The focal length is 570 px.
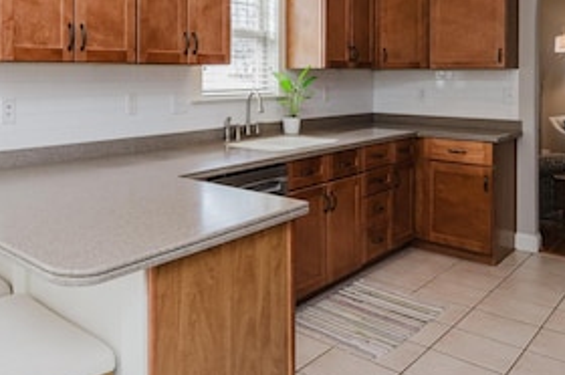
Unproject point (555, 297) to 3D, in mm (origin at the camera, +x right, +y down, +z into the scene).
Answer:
(1556, 598, 3869)

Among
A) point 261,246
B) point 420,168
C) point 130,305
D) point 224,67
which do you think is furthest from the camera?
point 420,168

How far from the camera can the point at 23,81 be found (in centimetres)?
237

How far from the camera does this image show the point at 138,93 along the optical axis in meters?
2.94

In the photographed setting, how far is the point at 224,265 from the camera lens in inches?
63.9

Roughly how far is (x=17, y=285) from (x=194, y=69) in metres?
1.83

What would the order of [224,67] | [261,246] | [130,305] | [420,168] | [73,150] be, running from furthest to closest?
[420,168]
[224,67]
[73,150]
[261,246]
[130,305]

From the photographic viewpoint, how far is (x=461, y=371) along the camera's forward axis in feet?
9.49

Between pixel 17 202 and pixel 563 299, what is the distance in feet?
10.7

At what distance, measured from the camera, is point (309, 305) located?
11.5 ft

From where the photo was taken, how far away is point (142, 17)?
247 centimetres

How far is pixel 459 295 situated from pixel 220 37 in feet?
6.91

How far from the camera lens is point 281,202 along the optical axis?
6.09 feet

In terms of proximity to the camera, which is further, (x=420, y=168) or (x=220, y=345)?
(x=420, y=168)

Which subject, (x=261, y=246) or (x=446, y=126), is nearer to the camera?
(x=261, y=246)

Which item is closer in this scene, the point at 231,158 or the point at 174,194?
the point at 174,194

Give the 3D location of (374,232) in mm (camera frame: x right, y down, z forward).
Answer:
(567, 268, 4038)

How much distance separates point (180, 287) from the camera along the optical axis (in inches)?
58.5

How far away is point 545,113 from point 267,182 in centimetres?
658

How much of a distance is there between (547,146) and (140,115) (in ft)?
20.4

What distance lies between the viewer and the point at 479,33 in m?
4.39

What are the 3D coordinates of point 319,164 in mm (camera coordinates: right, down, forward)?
(190, -151, 3375)

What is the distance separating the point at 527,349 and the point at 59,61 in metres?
2.59
